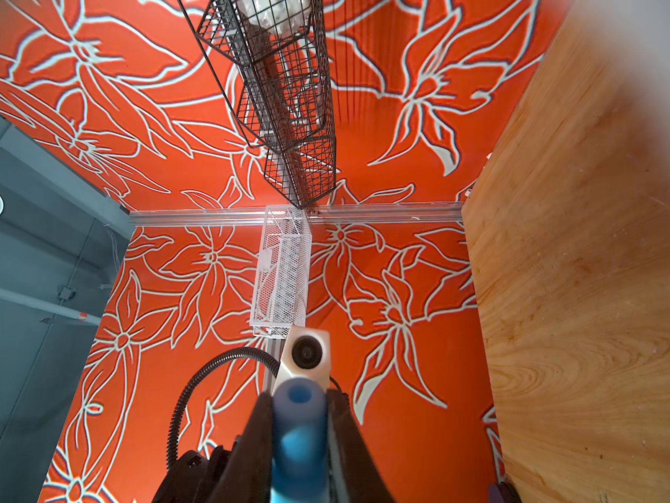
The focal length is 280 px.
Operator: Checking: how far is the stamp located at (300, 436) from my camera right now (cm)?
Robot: 7.4cm.
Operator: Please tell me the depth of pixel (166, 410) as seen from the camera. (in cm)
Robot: 59.1cm.
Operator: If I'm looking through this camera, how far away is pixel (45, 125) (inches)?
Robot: 19.5in.
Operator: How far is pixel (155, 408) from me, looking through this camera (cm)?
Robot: 59.4cm.
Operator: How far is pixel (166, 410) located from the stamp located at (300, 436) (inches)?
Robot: 27.3in.
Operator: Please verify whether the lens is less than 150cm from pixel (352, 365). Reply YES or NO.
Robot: YES.
